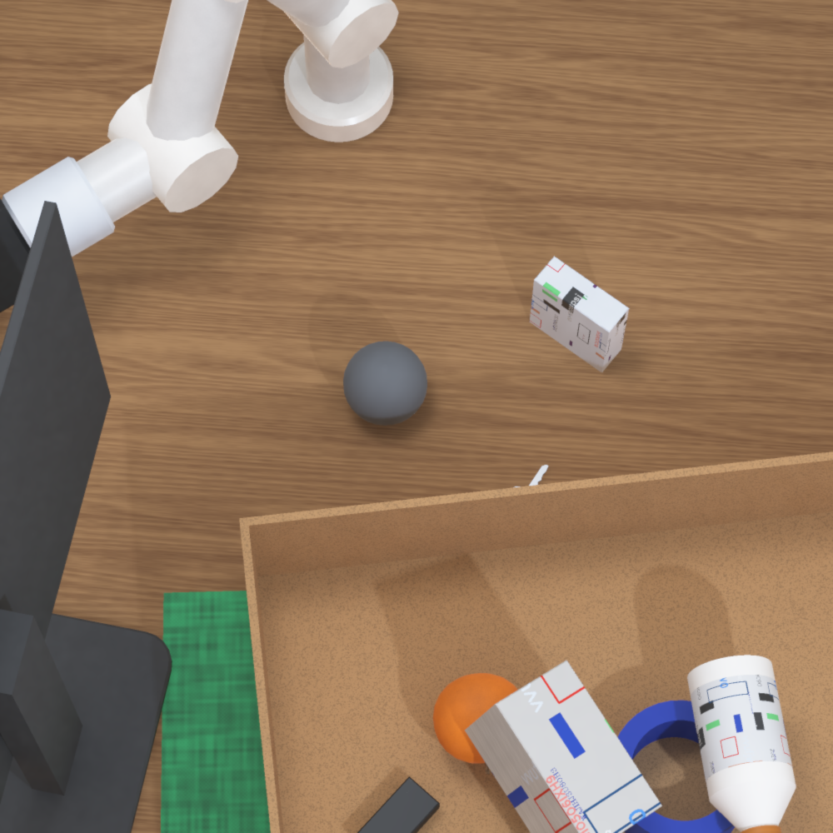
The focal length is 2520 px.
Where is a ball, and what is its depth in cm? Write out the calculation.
Position in the image: (385, 383)
Endpoints: (355, 353), (414, 412)
Span in the image = √((414 - 355)² + (412 - 353)²) = 83 px
Physical span ≈ 6.6 cm
Depth = focal length × physical span / span in the image = 2520 × 6.6 / 83 = 200.4 cm
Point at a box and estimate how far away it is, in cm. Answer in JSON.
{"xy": [561, 759], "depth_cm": 177.0}
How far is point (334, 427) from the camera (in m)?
2.010
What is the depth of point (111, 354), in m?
2.034
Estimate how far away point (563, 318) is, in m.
1.994
